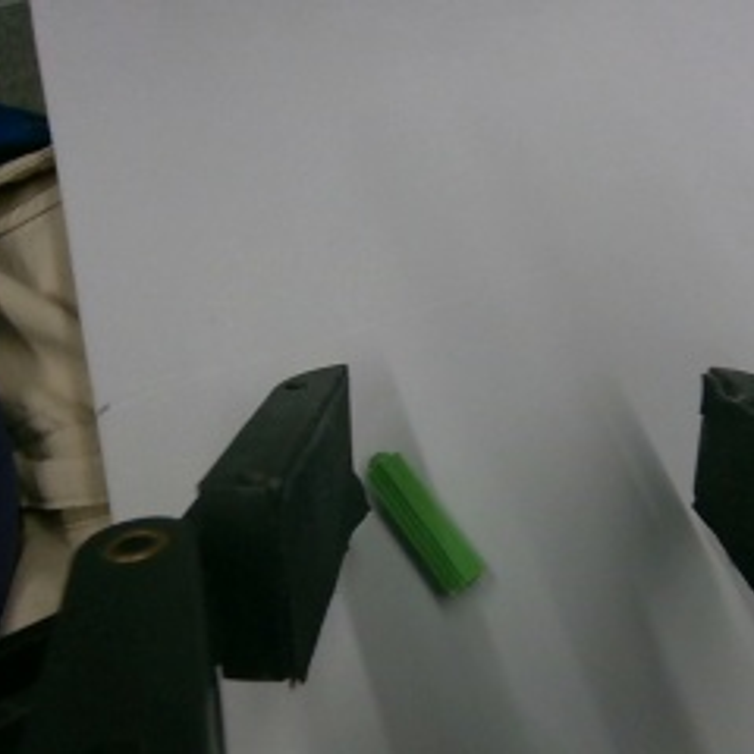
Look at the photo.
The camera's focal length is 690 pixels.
the small green plug at (425, 523) estimated length - 1.0 inches
the small green plug at (425, 523) depth from viewpoint - 4.3 inches
